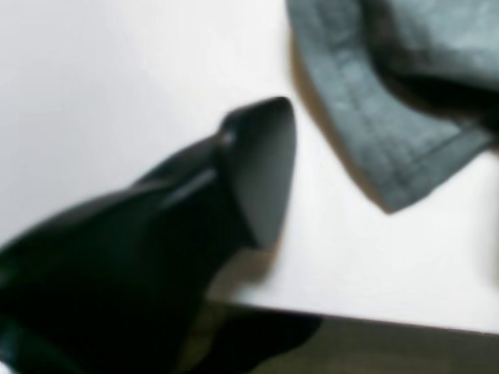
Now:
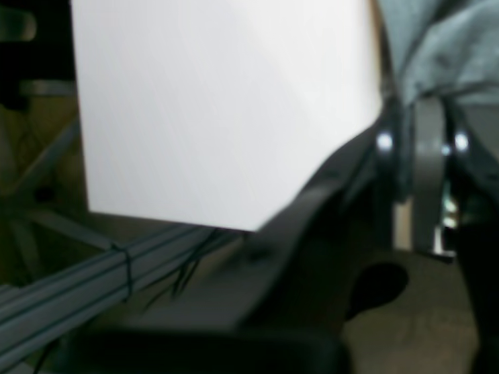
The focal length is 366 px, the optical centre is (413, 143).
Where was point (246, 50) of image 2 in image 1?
[87, 5]
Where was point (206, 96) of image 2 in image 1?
[18, 66]
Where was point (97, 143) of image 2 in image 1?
out of view
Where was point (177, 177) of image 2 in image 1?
out of view
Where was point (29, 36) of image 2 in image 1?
out of view
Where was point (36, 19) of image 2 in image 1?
out of view
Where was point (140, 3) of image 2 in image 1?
out of view
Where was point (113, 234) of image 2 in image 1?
out of view
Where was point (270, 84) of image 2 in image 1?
[121, 57]
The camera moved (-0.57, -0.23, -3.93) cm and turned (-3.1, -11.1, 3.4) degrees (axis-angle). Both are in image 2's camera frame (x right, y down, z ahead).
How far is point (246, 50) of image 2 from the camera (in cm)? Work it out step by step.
Same point in image 1: (87, 5)
Lens distortion: too large to triangulate
Depth ≈ 17.2 cm
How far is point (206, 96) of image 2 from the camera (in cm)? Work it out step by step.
Same point in image 1: (18, 66)
Lens distortion: too large to triangulate
Depth ≈ 17.9 cm
